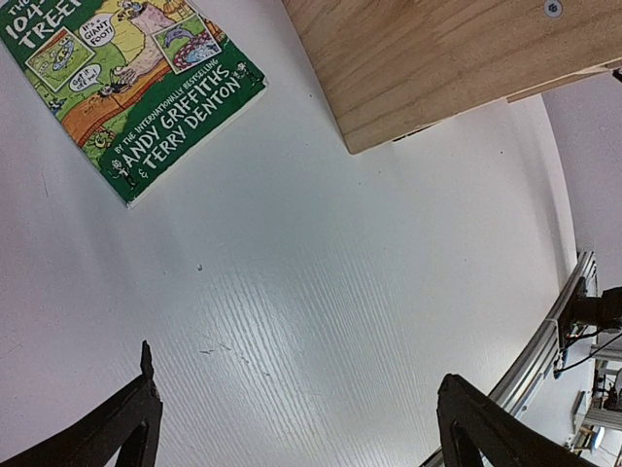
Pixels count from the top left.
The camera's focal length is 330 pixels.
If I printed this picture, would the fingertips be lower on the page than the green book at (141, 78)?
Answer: yes
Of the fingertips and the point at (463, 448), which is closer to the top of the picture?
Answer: the fingertips
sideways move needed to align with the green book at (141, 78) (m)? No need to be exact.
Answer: 0.11 meters to the left
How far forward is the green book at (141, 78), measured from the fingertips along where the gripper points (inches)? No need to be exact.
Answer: 6 inches
